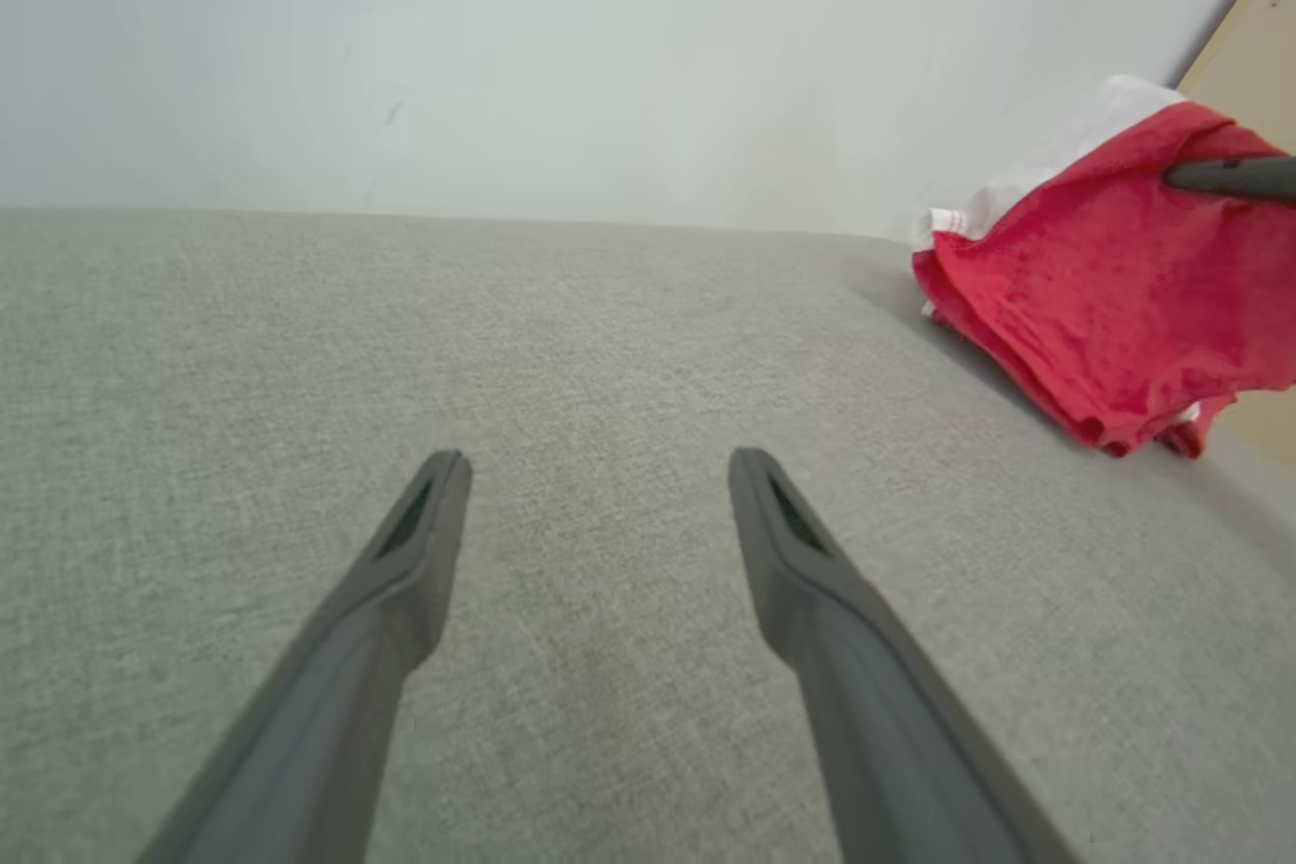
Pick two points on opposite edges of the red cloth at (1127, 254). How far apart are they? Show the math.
Actual span ≈ 13.0 cm
Edges: (1066, 168), (1231, 401)
Span in the image = √((1231 - 1066)² + (401 - 168)²) = 286 px
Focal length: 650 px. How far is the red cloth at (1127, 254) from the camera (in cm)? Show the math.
Depth = focal length · actual span / span in the image = 650 · 13.0 / 286 = 29.5 cm
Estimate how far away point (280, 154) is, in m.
0.444
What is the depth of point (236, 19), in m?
0.385
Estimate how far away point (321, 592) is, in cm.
12.4
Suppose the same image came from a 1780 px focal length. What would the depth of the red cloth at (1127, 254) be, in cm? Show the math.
Depth = focal length · actual span / span in the image = 1780 · 13.0 / 286 = 80.9 cm
